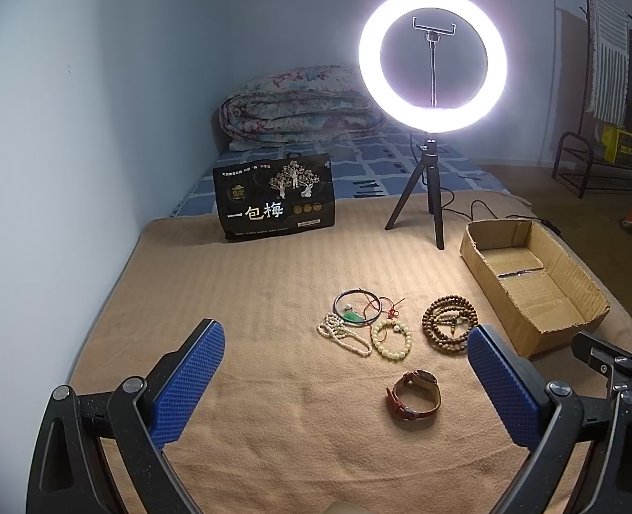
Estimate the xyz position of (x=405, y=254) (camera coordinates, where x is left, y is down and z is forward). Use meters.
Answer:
(-0.163, -0.004, 0.520)

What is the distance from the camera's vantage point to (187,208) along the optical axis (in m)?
0.82

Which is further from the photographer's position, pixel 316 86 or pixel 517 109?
pixel 517 109

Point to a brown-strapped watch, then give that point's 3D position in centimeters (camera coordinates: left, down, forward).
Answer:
(414, 395), at (-11.1, 16.4, 30.3)

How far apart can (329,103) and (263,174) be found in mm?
738

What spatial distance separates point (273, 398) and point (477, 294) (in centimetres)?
33.8

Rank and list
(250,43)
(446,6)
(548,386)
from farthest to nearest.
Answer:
(250,43)
(446,6)
(548,386)

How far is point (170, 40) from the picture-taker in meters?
0.66

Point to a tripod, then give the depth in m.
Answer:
[432,170], 0.495 m

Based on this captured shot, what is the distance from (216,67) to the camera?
1087mm

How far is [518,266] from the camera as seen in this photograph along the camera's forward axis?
0.44 meters

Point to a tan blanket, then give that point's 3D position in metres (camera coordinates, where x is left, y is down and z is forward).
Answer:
[294, 415], at (0.028, 0.181, 0.300)

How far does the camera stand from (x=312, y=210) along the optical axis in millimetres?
587

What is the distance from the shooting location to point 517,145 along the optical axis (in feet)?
5.41

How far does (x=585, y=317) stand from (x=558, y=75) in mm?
2140

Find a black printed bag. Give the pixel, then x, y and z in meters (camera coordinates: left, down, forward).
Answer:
(276, 204), at (0.080, -0.103, 0.573)

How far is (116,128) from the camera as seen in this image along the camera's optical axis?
1.636ft

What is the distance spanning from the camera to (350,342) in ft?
1.24

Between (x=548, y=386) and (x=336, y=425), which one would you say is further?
(x=336, y=425)

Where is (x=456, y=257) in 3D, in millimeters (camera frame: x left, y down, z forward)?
(-257, 4, 495)

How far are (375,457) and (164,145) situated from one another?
87.4 cm

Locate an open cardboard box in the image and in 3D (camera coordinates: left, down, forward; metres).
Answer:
(533, 283), at (-0.370, 0.051, 0.403)

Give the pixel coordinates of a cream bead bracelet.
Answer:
[392, 341]
